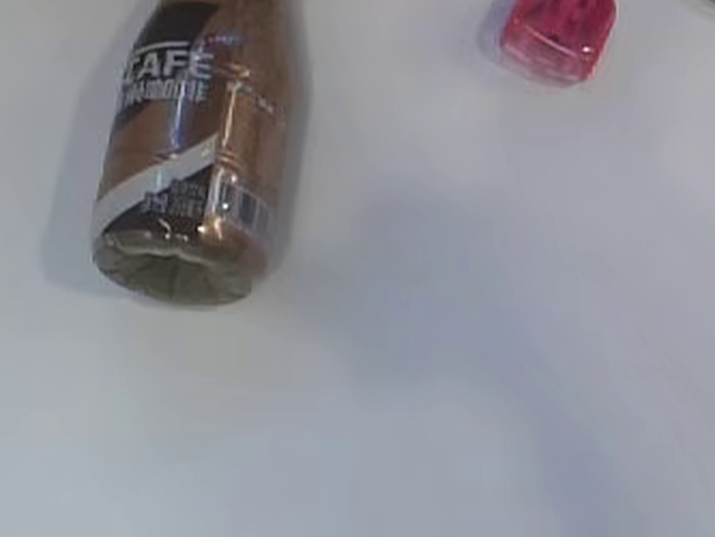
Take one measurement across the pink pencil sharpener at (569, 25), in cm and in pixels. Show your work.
Actual size ≈ 3.6 cm
Edges: (515, 1), (605, 42)
Size in the image = √((605 − 515)² + (42 − 1)²) = 99 px
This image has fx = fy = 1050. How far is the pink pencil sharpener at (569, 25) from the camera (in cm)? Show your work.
Distance from the camera = focal length × actual size ÷ size in the image = 1050 × 3.6 ÷ 99 = 38.2 cm
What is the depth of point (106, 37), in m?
0.401
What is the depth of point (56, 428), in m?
0.365
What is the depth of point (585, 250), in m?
0.387
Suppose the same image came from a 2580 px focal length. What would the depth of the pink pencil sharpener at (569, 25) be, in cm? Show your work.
Distance from the camera = focal length × actual size ÷ size in the image = 2580 × 3.6 ÷ 99 = 93.8 cm
